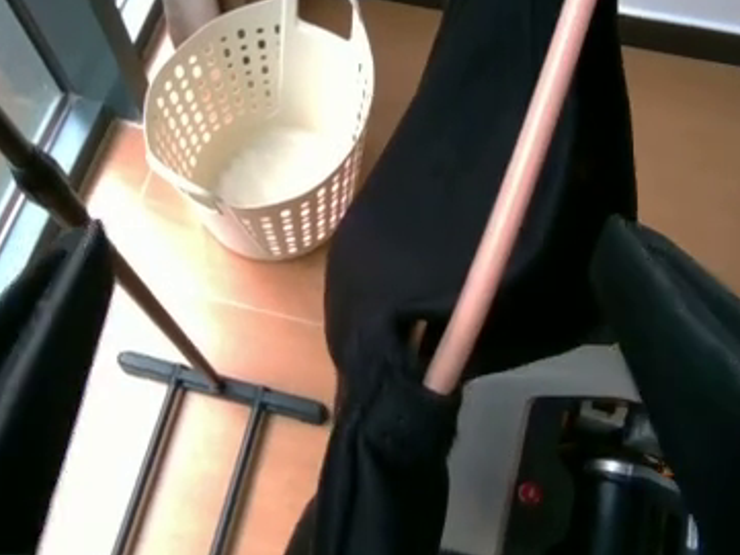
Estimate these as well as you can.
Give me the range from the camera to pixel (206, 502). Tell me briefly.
Looks like 1.16m.
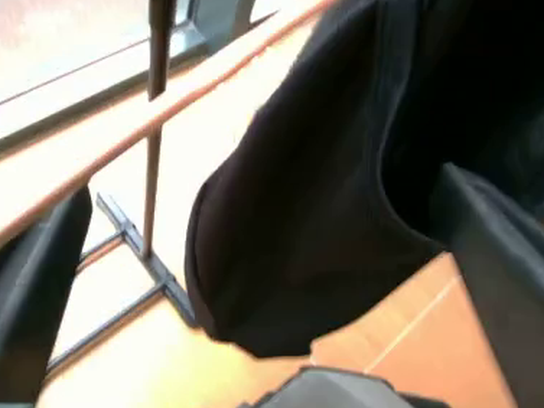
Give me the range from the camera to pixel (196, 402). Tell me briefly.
Looks like 1.00m.
